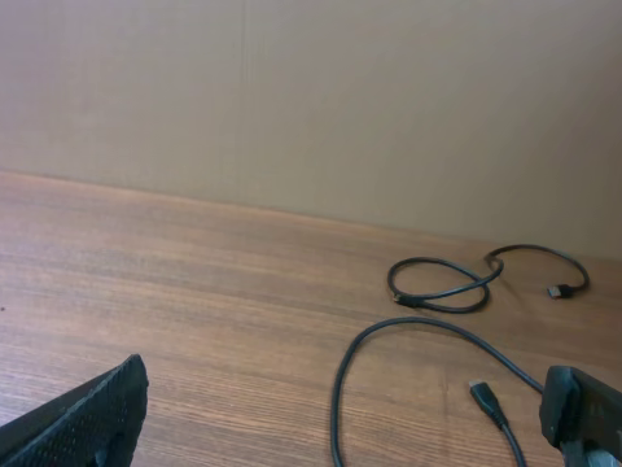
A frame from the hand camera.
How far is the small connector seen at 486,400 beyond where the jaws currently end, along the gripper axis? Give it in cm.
17.9
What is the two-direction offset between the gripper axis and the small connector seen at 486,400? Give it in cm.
right 10.8 and down 19.1
